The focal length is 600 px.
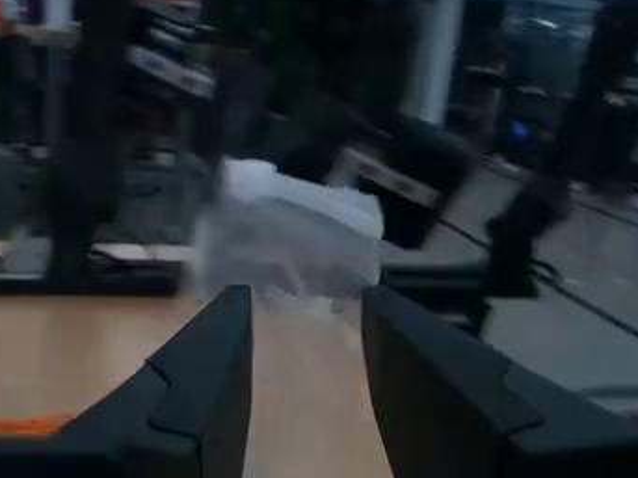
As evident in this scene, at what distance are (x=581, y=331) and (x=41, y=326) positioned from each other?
2.394 m

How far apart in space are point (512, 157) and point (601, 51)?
4.536 meters

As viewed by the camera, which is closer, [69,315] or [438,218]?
[438,218]

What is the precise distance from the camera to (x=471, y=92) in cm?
499.8

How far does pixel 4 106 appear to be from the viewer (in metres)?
2.773

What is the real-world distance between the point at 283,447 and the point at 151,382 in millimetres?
450

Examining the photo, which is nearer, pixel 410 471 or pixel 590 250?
pixel 410 471

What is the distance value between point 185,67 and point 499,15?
504.1 cm

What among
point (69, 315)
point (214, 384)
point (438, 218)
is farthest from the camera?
point (69, 315)

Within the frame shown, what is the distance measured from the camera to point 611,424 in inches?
2.54

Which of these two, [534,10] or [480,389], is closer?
[480,389]

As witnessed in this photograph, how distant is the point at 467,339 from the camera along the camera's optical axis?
86 millimetres

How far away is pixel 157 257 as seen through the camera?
788 mm

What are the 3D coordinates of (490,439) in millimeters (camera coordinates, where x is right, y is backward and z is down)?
(17, -64, 20)

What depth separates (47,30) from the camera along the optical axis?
2.338 meters

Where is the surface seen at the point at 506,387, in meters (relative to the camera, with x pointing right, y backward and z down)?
(0.021, -0.071, 0.017)

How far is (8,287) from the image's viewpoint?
0.660 m

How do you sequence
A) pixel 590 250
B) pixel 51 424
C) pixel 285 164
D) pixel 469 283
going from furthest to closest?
pixel 590 250, pixel 469 283, pixel 51 424, pixel 285 164

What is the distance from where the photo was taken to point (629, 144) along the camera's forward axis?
4266mm

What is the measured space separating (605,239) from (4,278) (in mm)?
3968

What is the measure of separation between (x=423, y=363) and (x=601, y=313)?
297.8 centimetres

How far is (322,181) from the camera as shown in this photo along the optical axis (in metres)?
0.291

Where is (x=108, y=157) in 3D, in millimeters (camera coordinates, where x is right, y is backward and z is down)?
(-232, -640, -90)
